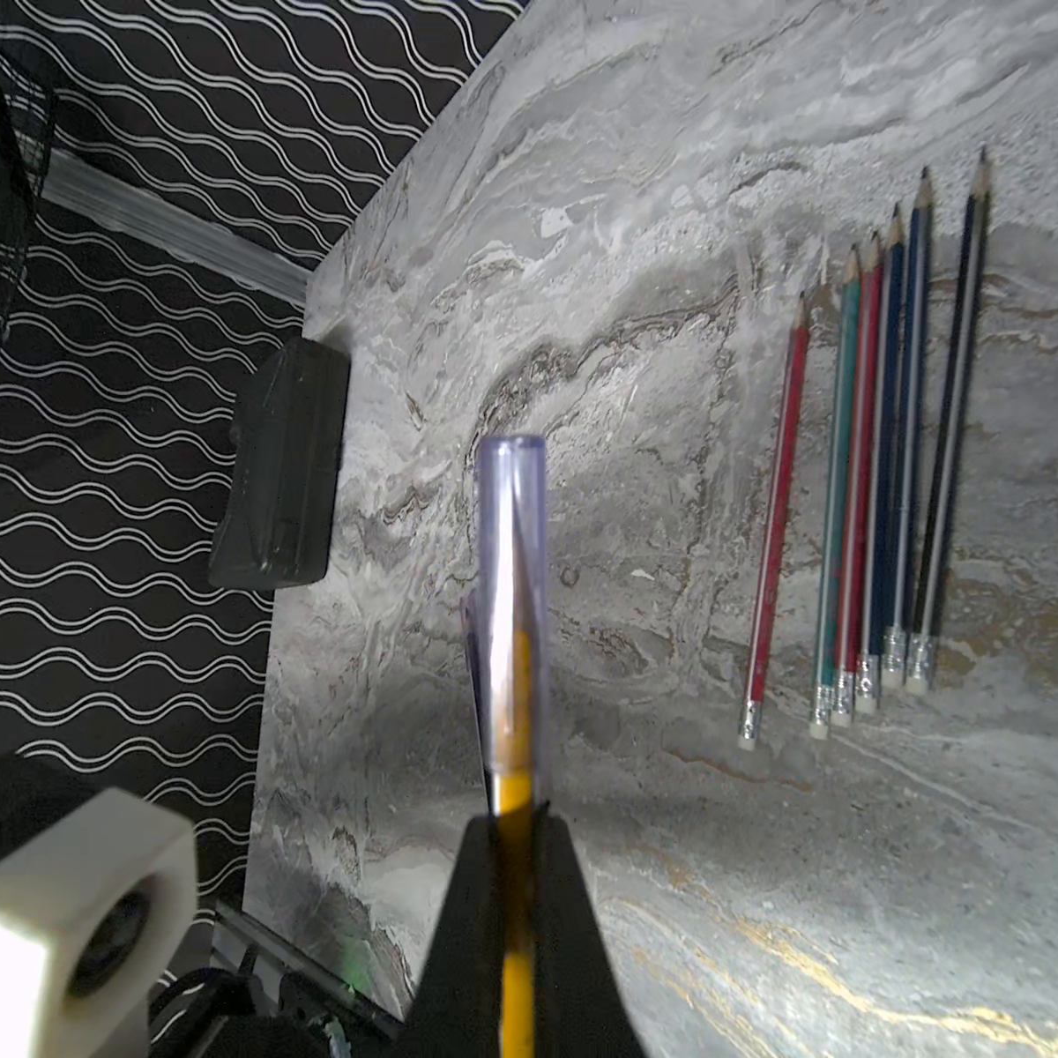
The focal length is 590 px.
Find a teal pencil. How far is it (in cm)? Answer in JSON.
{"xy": [827, 648], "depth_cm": 22.6}
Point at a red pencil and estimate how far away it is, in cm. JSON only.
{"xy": [798, 336], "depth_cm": 25.8}
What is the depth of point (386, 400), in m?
0.558
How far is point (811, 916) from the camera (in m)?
0.217
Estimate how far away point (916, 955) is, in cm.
19.2
